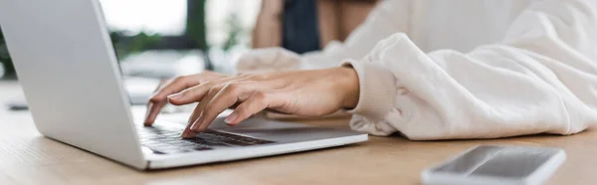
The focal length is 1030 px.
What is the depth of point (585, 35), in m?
1.25
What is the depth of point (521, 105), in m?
1.15
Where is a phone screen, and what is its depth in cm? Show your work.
Position in the image: (498, 161)
Opposite edges: (432, 169), (556, 153)
Span in the image = sqrt((556 - 432)^2 + (169 - 153)^2) = 125 px
Real span: about 11.1 cm
Distance = focal length * real span / span in the image = 1030 * 11.1 / 125 = 91.5 cm
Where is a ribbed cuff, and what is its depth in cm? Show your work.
Position in the image: (373, 90)
Opposite edges: (367, 62), (379, 119)
Span in the image = sqrt((379 - 367)^2 + (119 - 62)^2) = 58 px
Real span: about 6.9 cm
Distance = focal length * real span / span in the image = 1030 * 6.9 / 58 = 122.5 cm
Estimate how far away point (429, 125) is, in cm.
113.9
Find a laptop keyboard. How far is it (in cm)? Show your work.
Position in the image: (191, 144)
Opposite edges: (140, 139), (273, 142)
Span in the image = sqrt((273 - 140)^2 + (142 - 139)^2) = 133 px
Real span: about 13.9 cm
Distance = focal length * real span / span in the image = 1030 * 13.9 / 133 = 107.6 cm
